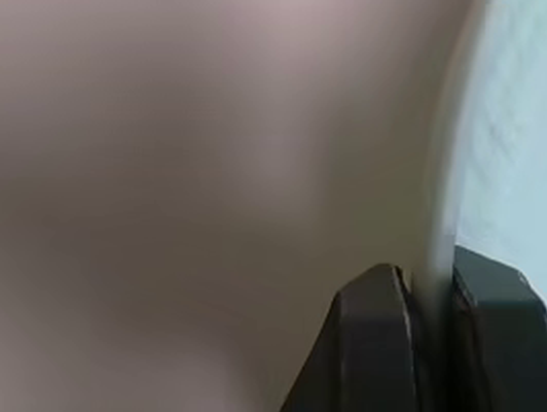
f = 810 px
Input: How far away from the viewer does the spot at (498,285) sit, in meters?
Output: 0.080 meters.
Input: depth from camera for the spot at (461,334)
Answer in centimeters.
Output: 7.6 centimeters.
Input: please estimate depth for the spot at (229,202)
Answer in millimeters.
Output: 126 millimeters.
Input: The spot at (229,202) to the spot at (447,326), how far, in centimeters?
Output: 5.3 centimeters.
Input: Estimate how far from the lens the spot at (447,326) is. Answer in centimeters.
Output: 8.0 centimeters.
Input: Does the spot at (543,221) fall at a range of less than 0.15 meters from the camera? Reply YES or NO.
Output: YES.
